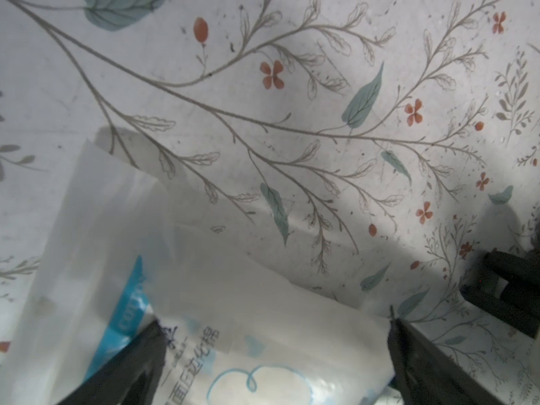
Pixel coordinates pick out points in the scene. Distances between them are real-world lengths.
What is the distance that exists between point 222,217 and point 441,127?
0.468 ft

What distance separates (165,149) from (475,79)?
0.606 ft

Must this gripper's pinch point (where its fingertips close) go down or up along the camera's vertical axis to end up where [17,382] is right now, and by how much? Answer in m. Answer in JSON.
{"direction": "down", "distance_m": 0.020}

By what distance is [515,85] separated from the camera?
0.148 meters

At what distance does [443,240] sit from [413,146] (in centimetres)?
7.4

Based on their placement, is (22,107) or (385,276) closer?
(22,107)

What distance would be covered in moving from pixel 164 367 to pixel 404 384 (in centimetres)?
9.2

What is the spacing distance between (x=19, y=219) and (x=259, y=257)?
3.90 inches

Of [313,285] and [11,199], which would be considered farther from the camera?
[313,285]

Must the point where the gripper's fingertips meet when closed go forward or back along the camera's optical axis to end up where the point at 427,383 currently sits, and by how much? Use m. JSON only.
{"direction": "back", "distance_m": 0.023}

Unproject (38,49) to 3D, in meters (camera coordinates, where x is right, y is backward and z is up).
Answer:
(-0.080, -0.082, 0.050)

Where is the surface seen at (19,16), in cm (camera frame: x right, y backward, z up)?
(-8.4, -7.9, 5.8)

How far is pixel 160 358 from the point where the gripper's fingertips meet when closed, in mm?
46

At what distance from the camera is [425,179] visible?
0.471ft

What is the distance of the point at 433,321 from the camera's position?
7.05 inches

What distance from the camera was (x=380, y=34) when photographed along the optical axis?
114 millimetres

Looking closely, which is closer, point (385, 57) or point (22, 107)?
point (22, 107)

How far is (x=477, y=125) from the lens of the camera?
0.146 meters

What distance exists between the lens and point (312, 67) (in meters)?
0.108

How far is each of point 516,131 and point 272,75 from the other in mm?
185

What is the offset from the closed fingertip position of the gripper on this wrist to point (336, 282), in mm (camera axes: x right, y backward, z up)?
(40, -48, 4)

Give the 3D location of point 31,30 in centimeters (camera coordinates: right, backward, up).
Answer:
(-8.1, -8.0, 5.5)

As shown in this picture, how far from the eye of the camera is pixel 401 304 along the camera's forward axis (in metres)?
0.164

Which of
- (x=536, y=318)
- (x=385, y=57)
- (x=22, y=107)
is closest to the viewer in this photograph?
(x=22, y=107)

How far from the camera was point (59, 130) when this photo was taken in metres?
0.088

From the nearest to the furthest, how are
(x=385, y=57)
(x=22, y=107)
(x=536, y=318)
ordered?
(x=22, y=107) → (x=385, y=57) → (x=536, y=318)

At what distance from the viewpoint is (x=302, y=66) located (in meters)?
0.107
